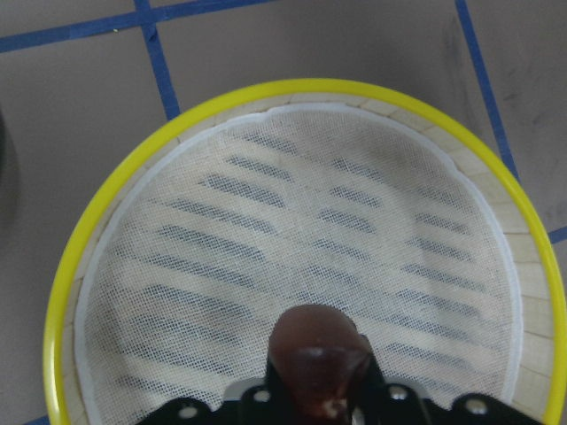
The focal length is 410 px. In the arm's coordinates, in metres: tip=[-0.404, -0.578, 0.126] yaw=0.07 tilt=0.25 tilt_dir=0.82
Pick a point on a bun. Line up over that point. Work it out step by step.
Bun: pixel (318, 350)
Spot straight below the gripper: (317, 360)
Error right in the image ≈ -0.008 m
Error up in the image ≈ 0.013 m
Image right, in the arm's axes = (cos(yaw), sin(yaw)) = (cos(0.07), sin(0.07)) = (0.998, 0.070)
Image up, in the arm's axes = (-sin(yaw), cos(yaw)) = (-0.070, 0.998)
Move = error right * image right + error up * image up = -0.008 * (0.998, 0.070) + 0.013 * (-0.070, 0.998) = (-0.009, 0.012) m
Target = tip + move = (-0.404, -0.578) + (-0.009, 0.012) = (-0.413, -0.566) m
Distance to move = sqrt((-0.009)^2 + 0.012^2) = 0.015 m
Lined up before moving (within 0.02 m)? 0.015 < 0.02, so yes
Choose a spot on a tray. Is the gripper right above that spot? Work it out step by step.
Tray: pixel (70, 283)
Spot straight below the gripper: (317, 360)
Error right in the image ≈ -0.095 m
Error up in the image ≈ 0.031 m
Image right, in the arm's axes = (cos(yaw), sin(yaw)) = (cos(0.07), sin(0.07)) = (0.998, 0.070)
Image up, in the arm's axes = (-sin(yaw), cos(yaw)) = (-0.070, 0.998)
Move = error right * image right + error up * image up = -0.095 * (0.998, 0.070) + 0.031 * (-0.070, 0.998) = (-0.097, 0.024) m
Target = tip + move = (-0.404, -0.578) + (-0.097, 0.024) = (-0.501, -0.554) m
Distance to move = sqrt((-0.097)^2 + 0.024^2) = 0.100 m
Lined up (within 0.02 m)? 0.100 >= 0.02, so no
